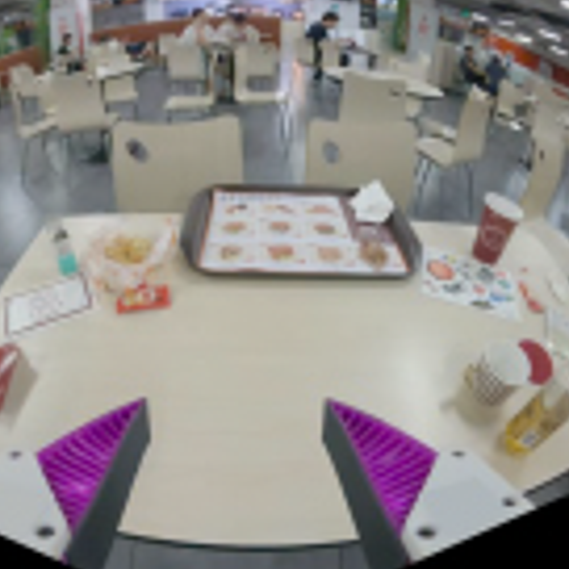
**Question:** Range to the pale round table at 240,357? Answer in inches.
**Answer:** 18.5 inches.

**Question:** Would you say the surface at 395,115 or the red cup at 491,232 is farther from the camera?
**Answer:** The surface at 395,115.

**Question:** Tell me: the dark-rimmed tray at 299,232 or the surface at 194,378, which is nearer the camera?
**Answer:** The surface at 194,378.

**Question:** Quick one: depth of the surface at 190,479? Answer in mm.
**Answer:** 340 millimetres.

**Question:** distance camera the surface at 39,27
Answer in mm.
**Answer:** 4096 millimetres.

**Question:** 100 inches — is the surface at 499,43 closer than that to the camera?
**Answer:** No.

